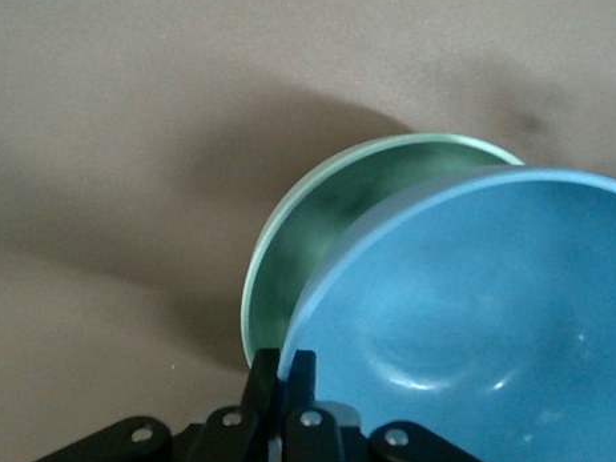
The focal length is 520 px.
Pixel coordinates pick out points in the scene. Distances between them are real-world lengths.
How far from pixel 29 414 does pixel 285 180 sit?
0.16 m

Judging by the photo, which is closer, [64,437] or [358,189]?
[358,189]

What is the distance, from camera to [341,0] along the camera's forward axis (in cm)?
20.2

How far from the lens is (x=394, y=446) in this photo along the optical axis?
0.11 metres

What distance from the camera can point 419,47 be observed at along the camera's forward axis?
214 millimetres

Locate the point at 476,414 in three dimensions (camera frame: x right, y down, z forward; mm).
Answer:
(65, 70, 200)

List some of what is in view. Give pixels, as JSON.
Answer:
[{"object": "dull green bowl", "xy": [326, 232]}]

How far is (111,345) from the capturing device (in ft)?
0.77

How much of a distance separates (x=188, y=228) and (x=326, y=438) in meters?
0.13

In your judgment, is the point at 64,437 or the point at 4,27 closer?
the point at 4,27

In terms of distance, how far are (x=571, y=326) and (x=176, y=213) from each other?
0.16 meters

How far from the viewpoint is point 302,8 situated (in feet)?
0.66

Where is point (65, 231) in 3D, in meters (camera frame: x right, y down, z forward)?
(-0.099, 0.000, 0.212)

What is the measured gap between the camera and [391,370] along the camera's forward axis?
0.662ft

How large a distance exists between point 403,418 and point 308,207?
8.9cm

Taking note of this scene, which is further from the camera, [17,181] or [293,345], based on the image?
[17,181]

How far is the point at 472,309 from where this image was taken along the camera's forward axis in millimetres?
196

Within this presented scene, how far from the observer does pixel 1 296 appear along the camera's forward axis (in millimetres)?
217
